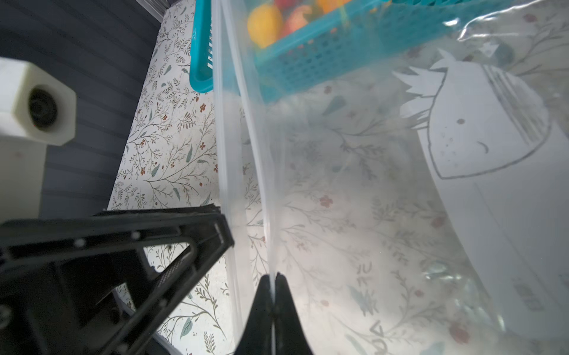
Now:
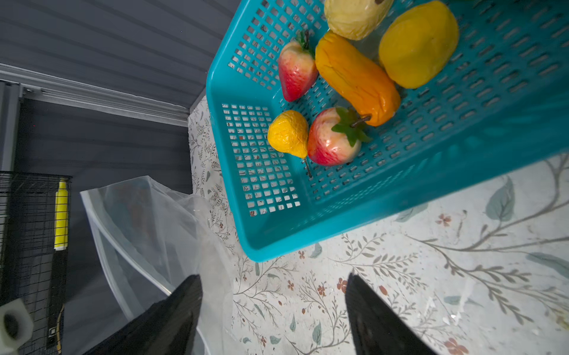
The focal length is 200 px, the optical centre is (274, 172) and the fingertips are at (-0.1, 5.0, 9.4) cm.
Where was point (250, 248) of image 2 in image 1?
[198, 80]
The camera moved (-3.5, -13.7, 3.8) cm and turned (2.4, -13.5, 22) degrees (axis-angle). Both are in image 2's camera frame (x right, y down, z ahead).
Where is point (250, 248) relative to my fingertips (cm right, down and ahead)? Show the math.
In image 1: (198, 80)
Lens distortion: small, but non-square pixels can throw off triangulation
Depth by eye ≈ 21.6 cm
Right of the camera ≈ -2.5 cm
Down from the camera ≈ 7.7 cm
Offset = (right, down, depth) - fingertips = (-2.5, 7.7, 21.6) - (-0.1, 5.0, 9.4) = (-2.4, 2.7, 12.2) cm
Is that point where the fingertips would close? no
